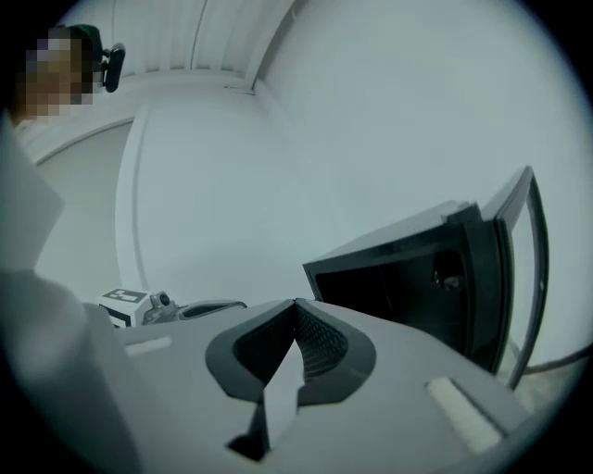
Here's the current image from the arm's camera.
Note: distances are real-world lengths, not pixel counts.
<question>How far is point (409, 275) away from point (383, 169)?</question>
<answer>Around 44.6 centimeters</answer>
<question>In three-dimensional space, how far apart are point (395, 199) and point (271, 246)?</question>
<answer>Around 60.3 centimeters</answer>
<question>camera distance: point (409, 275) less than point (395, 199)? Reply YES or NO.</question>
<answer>YES</answer>
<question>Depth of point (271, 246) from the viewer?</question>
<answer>Around 66.1 centimeters</answer>
